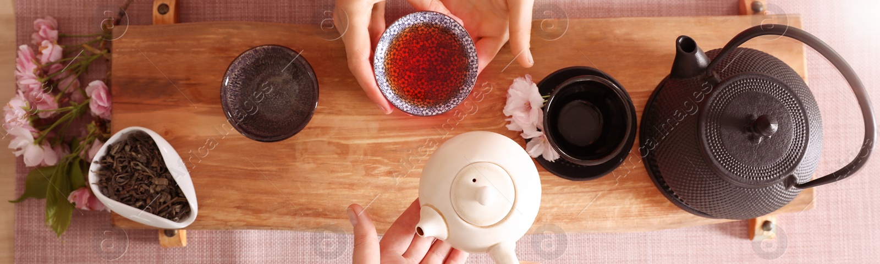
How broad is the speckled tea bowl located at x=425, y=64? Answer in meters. ~0.09 metres.
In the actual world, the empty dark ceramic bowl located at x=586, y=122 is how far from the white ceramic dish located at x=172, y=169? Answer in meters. ~0.34 metres.
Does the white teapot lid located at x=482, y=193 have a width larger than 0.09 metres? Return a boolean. False
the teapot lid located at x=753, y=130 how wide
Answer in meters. ~0.08 metres.
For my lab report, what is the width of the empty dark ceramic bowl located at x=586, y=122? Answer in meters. ~0.09 metres.
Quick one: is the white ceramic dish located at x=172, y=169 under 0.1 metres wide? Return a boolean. True
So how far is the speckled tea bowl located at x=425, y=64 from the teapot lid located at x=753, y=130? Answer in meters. ~0.24 metres.
